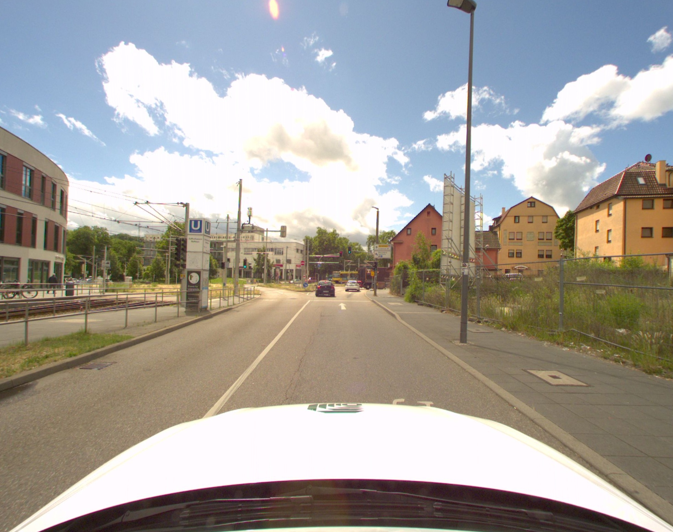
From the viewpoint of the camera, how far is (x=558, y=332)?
8060mm

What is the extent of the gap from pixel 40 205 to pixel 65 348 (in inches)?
1285

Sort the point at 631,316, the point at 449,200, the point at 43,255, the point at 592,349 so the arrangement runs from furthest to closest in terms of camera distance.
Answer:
the point at 43,255 > the point at 449,200 > the point at 631,316 > the point at 592,349

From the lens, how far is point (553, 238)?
59.2 m

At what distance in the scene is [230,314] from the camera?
560 inches

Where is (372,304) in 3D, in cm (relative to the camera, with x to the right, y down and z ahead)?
(220, 234, 2034)

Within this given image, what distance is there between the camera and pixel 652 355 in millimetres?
5650

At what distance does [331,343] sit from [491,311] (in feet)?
21.3

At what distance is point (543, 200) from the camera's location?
59.6 m

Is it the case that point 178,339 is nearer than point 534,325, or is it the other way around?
point 178,339

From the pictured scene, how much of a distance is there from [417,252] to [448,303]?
93.9 feet

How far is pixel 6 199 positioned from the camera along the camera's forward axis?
83.3 feet

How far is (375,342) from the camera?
7982mm

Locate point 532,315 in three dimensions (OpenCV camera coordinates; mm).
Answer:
(5638, 1424, 9633)

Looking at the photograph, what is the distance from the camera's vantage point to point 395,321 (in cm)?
1193

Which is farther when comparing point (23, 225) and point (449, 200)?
point (23, 225)

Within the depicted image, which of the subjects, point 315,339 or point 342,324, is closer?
point 315,339

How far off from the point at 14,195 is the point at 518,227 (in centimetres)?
6748

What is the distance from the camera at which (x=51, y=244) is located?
32.6 meters

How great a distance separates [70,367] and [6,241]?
95.8 ft

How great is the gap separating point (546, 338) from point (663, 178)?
45323 millimetres

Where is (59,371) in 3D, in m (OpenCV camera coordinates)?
(-4.51, 1.70, 5.29)

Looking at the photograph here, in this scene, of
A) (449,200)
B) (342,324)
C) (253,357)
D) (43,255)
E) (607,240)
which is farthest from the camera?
(607,240)
